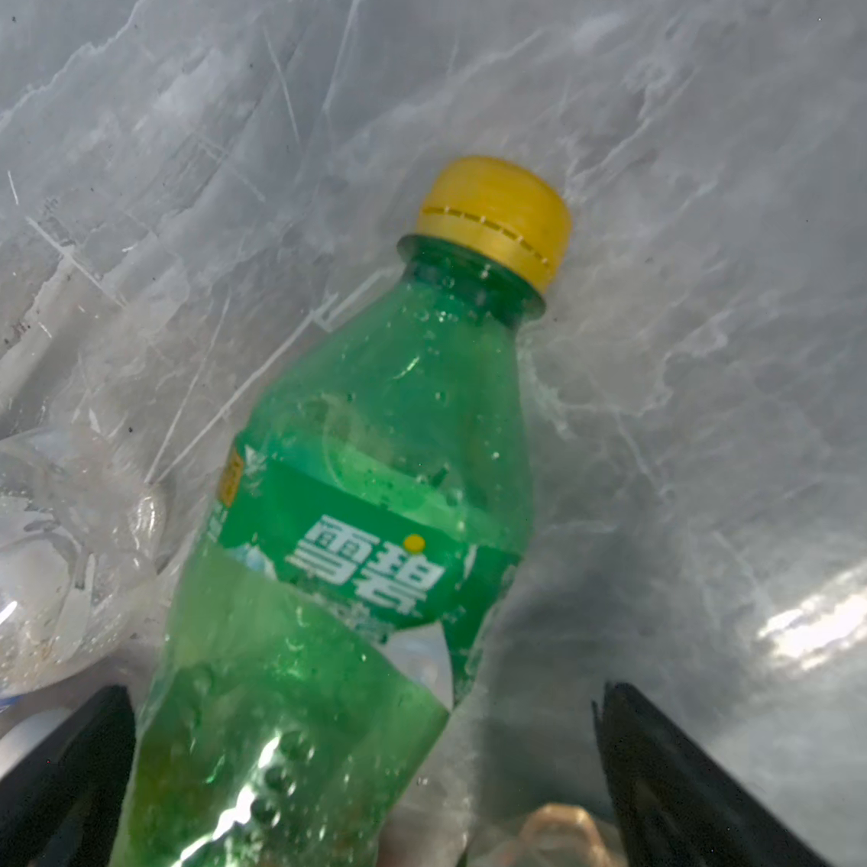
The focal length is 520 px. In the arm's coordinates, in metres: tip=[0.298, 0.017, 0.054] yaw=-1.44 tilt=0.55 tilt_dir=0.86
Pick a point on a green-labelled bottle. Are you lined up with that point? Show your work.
Green-labelled bottle: pixel (348, 573)
Where the gripper would land: (358, 712)
Gap right in the picture ~ 0.004 m
Gap up in the picture ~ 0.029 m
Picture right, in the arm's axes = (cos(yaw), sin(yaw)) = (cos(-1.44), sin(-1.44)) = (0.130, -0.991)
Picture up, in the arm's axes = (-sin(yaw), cos(yaw)) = (0.991, 0.130)
Move = gap right * picture right + gap up * picture up = 0.004 * (0.130, -0.991) + 0.029 * (0.991, 0.130) = (0.029, 0.000) m
Goal = tip + move = (0.298, 0.017) + (0.029, 0.000) = (0.327, 0.017) m
Distance to move = sqrt(0.029**2 + 0.000**2) = 0.029 m
Lined up (within 0.02 m)? 0.029 >= 0.02, so no
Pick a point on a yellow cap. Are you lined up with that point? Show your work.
Yellow cap: pixel (491, 207)
Where the gripper would land: (358, 712)
Gap right in the picture ~ 0.021 m
Gap up in the picture ~ 0.087 m
Picture right, in the arm's axes = (cos(yaw), sin(yaw)) = (cos(-1.44), sin(-1.44)) = (0.130, -0.991)
Picture up, in the arm's axes = (-sin(yaw), cos(yaw)) = (0.991, 0.130)
Move = gap right * picture right + gap up * picture up = 0.021 * (0.130, -0.991) + 0.087 * (0.991, 0.130) = (0.089, -0.010) m
Goal = tip + move = (0.298, 0.017) + (0.089, -0.010) = (0.387, 0.007) m
Distance to move = sqrt(0.089**2 + (-0.010)**2) = 0.090 m
Lined up (within 0.02 m)? 0.090 >= 0.02, so no
